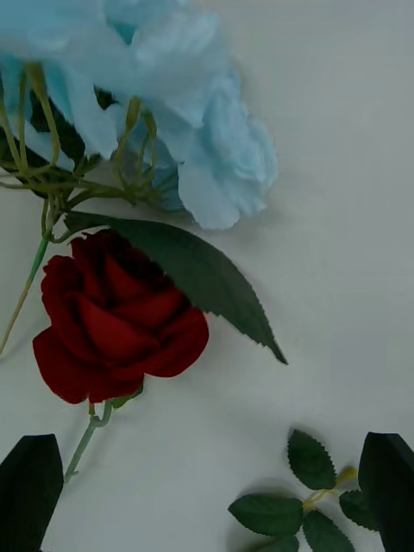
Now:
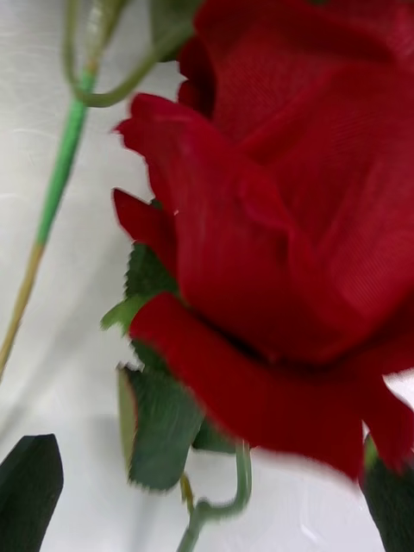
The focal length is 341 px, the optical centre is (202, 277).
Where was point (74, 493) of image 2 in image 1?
[43, 392]
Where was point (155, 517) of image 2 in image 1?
[81, 418]
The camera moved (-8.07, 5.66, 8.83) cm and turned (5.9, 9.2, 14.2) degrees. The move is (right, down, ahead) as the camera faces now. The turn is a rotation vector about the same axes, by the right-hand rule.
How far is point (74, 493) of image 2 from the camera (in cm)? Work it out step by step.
Same point in image 1: (43, 392)
Lens distortion: too large to triangulate
Depth ≈ 14.1 cm
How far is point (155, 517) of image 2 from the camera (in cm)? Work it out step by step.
Same point in image 1: (81, 418)
Lens distortion: too large to triangulate
Depth ≈ 14.4 cm
